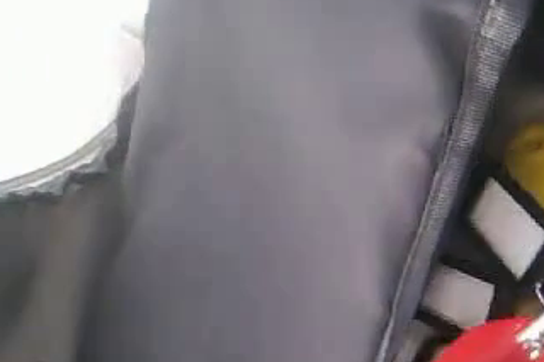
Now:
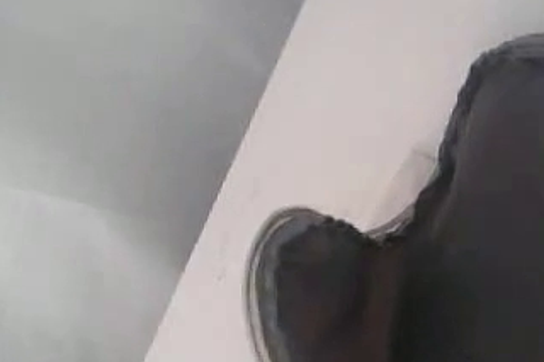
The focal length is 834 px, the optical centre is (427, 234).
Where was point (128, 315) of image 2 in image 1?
out of view
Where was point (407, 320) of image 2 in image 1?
[97, 319]
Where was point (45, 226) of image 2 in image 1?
out of view
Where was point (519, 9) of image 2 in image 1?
out of view
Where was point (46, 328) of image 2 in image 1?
out of view
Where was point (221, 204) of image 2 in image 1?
out of view
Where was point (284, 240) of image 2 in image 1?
out of view
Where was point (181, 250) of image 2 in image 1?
out of view
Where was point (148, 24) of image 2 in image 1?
out of view
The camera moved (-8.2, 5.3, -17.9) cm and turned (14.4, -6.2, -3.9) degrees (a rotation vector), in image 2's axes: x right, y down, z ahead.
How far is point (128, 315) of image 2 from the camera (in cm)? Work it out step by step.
In image 1: out of view, so can't triangulate
Depth by eye: about 75.0 cm
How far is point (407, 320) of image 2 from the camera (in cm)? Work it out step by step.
In image 1: (97, 319)
Lens distortion: small
Without the rotation = (97, 319) rotated by (-14.4, 6.2, 3.9) degrees = (171, 513)
Shift in x = 171 - 407 = -236 px
Pixels from centre = 171 - 427 = -256 px
Depth = (focal length * move right - pixels from centre * move ahead) / shift = (834 * (-8.2) - (-256) * (-17.9)) / (-236) = (-6838.8 - 4582.4) / (-236) = -11421.2 / (-236) = 48.4 cm
